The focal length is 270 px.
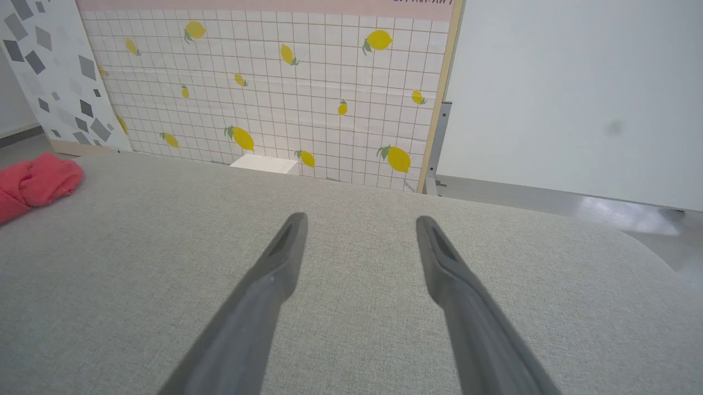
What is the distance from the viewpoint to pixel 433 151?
3.565 ft

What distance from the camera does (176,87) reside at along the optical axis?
98.0 cm

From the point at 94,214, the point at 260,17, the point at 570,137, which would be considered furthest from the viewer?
the point at 570,137

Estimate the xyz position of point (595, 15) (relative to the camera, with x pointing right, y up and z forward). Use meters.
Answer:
(0.734, 0.545, 0.771)

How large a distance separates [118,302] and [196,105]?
3.114 feet

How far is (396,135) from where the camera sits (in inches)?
35.71

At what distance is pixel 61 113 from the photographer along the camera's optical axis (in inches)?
46.16

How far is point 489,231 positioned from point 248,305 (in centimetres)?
37.4

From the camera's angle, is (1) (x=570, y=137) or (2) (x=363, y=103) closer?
(2) (x=363, y=103)

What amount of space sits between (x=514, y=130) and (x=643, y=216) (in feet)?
2.222

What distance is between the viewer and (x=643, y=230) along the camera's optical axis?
108.6 centimetres

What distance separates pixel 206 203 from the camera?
38.5cm

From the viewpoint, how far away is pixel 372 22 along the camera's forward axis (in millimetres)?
750

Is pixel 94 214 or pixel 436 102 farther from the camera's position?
pixel 436 102

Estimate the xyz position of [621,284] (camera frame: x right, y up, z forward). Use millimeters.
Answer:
(317, -104, 305)

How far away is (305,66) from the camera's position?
0.849m

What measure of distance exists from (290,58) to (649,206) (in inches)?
58.12

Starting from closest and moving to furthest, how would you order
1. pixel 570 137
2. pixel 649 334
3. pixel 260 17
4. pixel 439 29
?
1. pixel 649 334
2. pixel 439 29
3. pixel 260 17
4. pixel 570 137

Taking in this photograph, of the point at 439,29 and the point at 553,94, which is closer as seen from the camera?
the point at 439,29

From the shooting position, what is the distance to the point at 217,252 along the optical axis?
305 mm

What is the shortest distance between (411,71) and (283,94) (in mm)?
424

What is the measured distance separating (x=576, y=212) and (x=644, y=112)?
1.408ft

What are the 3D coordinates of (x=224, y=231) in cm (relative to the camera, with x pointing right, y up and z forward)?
(-15.7, -4.4, 33.3)
